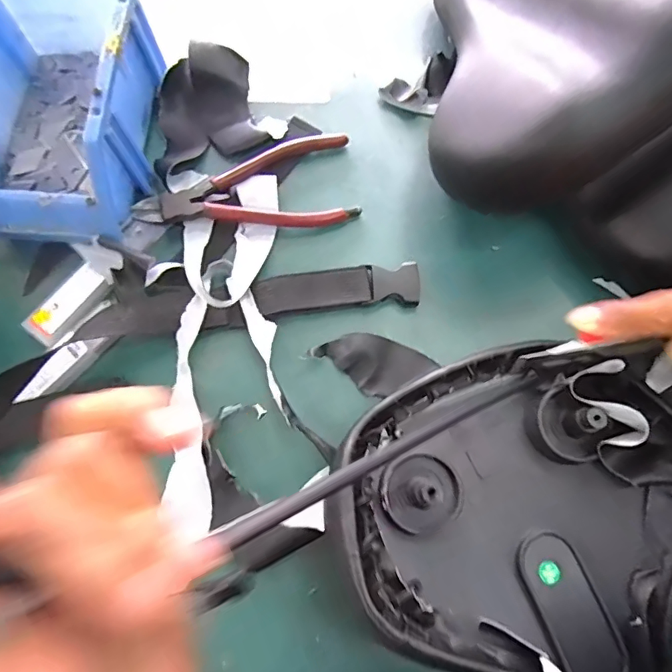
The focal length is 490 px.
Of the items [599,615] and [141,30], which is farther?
[141,30]

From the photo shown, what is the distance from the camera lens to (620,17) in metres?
0.24

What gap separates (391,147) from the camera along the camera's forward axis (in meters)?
0.37

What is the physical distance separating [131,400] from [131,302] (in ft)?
0.60

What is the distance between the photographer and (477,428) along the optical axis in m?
0.27

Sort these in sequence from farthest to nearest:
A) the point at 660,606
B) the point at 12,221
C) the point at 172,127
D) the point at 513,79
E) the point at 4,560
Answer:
the point at 172,127
the point at 12,221
the point at 513,79
the point at 660,606
the point at 4,560

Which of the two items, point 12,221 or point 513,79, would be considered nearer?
point 513,79

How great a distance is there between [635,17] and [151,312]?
0.31 m

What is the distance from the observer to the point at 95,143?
0.29 meters

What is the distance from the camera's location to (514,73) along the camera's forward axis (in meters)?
0.28

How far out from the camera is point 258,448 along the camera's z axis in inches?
11.83

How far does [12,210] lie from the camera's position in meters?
0.32

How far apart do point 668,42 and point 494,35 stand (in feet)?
0.35

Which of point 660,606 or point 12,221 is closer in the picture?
point 660,606

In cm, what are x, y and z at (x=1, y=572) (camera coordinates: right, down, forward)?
(-7.2, 5.1, 10.7)

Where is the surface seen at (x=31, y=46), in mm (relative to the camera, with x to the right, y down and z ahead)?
(-239, -227, 386)

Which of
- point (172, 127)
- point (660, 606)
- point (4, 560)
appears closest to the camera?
point (4, 560)

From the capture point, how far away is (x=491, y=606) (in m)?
0.23

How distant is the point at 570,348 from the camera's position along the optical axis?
0.26m

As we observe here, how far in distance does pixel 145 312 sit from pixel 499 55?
26.6 cm

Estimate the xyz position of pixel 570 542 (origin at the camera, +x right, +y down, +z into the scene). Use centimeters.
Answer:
(11.8, 10.4, 24.8)

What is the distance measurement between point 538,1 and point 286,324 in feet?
0.82

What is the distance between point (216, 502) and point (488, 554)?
0.511 ft
